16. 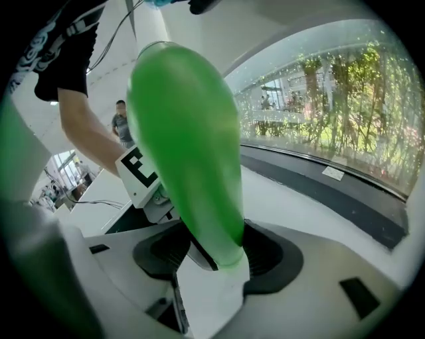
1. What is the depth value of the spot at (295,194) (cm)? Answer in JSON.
{"value_cm": 18.0}
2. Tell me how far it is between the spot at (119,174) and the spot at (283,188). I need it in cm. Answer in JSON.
{"value_cm": 30.5}
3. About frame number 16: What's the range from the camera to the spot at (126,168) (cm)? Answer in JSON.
{"value_cm": 9.9}
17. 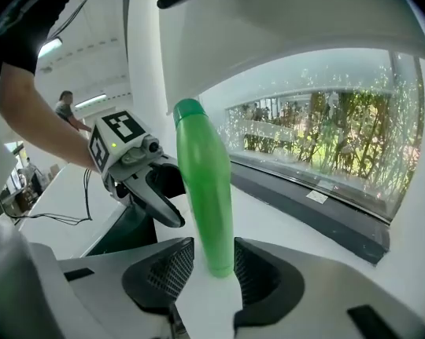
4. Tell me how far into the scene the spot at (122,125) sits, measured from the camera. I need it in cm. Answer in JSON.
{"value_cm": 14.2}
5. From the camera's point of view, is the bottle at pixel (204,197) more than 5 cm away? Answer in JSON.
{"value": true}
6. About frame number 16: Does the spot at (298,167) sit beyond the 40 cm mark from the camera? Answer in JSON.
{"value": false}
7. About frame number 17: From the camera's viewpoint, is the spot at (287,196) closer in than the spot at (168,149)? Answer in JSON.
{"value": true}
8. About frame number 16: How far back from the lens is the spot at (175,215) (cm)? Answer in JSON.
{"value_cm": 12.1}
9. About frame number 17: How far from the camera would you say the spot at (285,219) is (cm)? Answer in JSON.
{"value_cm": 23.3}
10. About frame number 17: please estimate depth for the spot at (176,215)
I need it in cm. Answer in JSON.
{"value_cm": 14.6}
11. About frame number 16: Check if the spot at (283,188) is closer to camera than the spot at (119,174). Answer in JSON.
{"value": false}
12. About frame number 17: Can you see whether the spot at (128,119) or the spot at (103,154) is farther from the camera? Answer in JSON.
{"value": "spot at (128,119)"}
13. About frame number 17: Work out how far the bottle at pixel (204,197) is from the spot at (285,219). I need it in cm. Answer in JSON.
{"value_cm": 23.6}
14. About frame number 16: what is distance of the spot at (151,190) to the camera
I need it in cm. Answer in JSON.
{"value_cm": 10.4}
